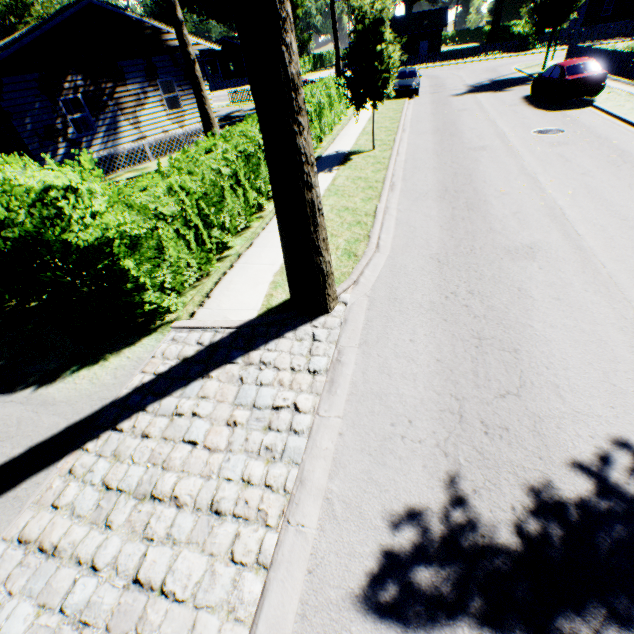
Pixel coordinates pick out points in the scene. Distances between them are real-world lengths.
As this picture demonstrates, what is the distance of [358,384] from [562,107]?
19.8m

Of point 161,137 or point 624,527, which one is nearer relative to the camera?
point 624,527

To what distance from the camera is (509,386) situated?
4411 millimetres

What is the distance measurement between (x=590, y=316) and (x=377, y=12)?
1284 cm

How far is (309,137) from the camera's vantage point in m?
4.43

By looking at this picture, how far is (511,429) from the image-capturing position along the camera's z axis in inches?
156

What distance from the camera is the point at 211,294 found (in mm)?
6943

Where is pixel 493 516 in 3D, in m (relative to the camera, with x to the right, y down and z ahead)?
(1.81, 2.05, 3.29)

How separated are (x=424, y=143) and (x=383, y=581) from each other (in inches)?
617

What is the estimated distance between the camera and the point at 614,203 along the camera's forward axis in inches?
312

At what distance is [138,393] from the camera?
5162 mm

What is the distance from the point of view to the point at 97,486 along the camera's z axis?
4047mm

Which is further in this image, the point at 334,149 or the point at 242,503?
the point at 334,149

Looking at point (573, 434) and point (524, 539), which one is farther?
point (573, 434)

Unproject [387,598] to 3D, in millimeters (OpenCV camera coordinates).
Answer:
(638, 2558, 2914)

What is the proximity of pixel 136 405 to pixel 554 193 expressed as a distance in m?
11.1

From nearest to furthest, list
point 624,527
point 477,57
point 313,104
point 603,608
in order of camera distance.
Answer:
point 603,608 < point 624,527 < point 313,104 < point 477,57

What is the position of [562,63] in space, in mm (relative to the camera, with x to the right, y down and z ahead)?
(12481, -12891, 16254)

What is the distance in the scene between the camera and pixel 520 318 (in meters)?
5.36

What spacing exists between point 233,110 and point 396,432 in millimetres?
36399

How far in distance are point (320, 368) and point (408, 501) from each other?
2.18m

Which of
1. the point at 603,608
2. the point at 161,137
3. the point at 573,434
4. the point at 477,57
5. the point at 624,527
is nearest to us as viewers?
the point at 603,608

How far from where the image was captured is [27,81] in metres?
13.5
